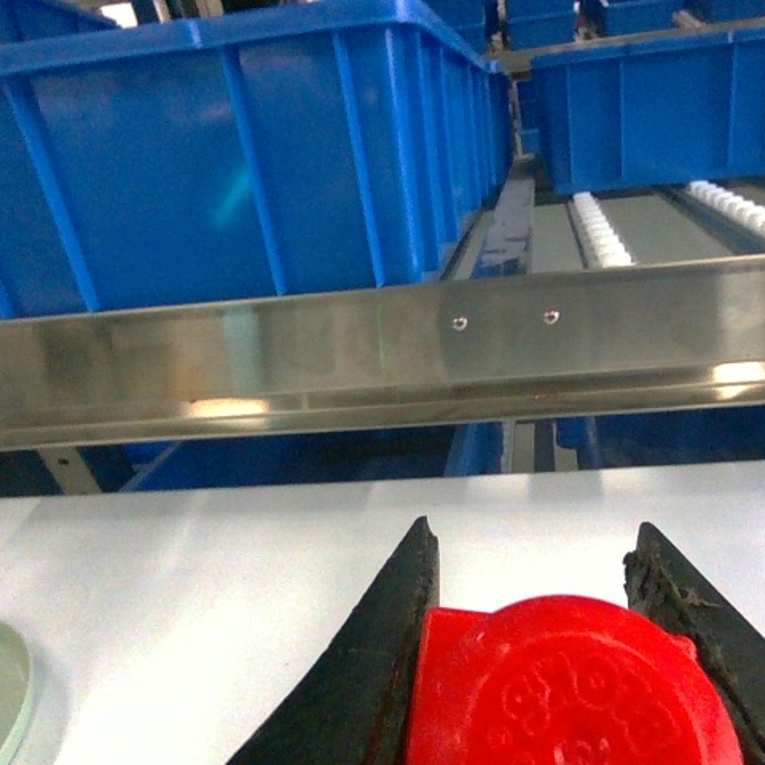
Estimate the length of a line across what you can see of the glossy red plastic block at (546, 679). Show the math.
Actual size ≈ 3.3 cm
Endpoints: (415, 679), (710, 679)
Size in pixels = 710 - 415 = 295 px
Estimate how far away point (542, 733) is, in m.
0.061
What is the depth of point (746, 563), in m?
0.411
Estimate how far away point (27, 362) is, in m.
0.436
